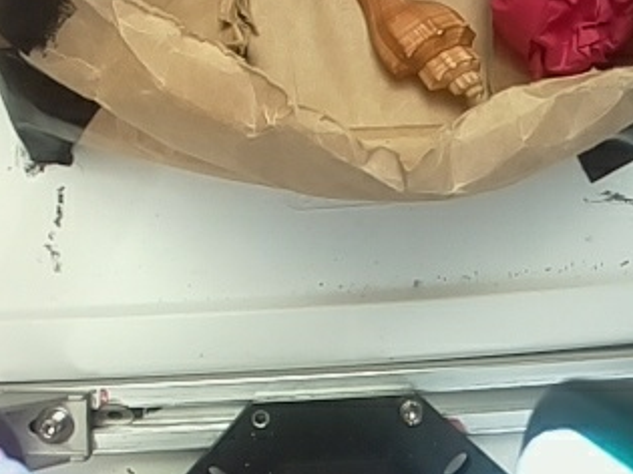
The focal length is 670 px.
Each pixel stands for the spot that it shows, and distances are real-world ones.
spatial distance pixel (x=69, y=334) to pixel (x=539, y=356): 200 mm
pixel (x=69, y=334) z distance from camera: 276 mm
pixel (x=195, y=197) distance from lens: 279 mm
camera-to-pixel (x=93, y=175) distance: 277 mm
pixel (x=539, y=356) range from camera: 289 mm
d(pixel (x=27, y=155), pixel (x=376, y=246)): 155 mm
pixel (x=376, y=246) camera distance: 282 mm
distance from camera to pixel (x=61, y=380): 278 mm
